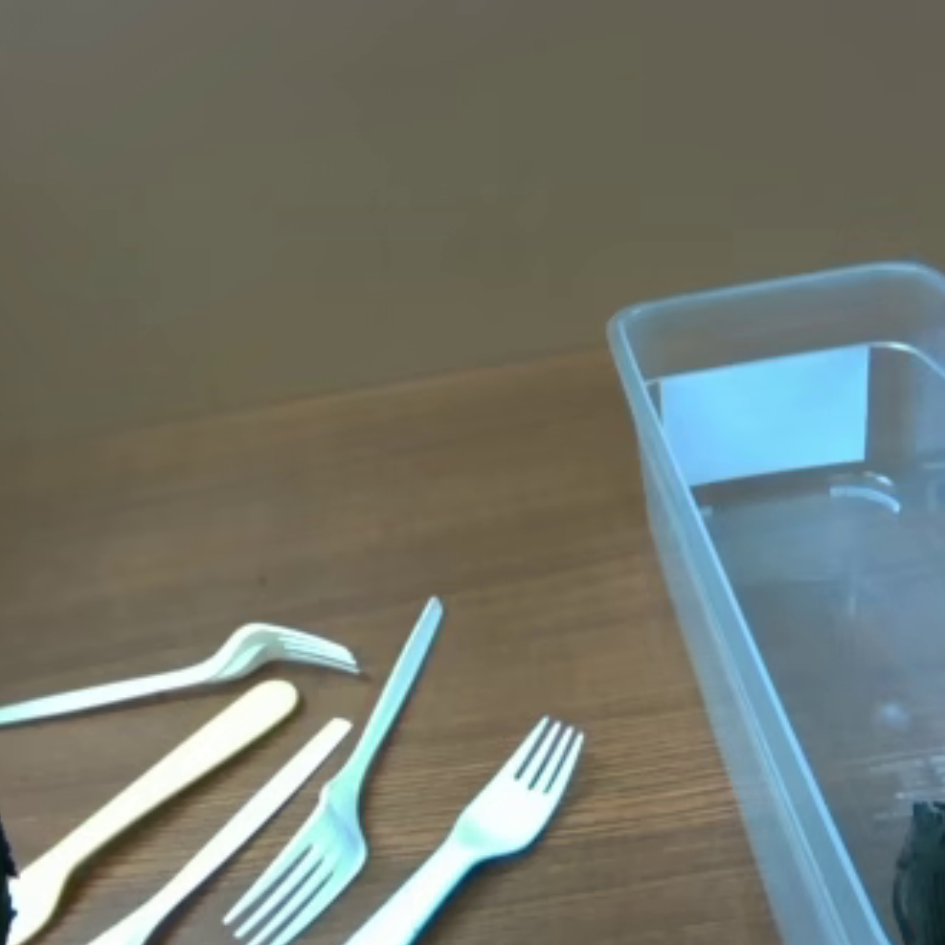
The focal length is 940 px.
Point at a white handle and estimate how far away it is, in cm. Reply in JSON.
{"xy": [262, 708], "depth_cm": 36.6}
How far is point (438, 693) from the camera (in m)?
0.36
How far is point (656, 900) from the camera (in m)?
0.27
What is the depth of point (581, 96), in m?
0.53
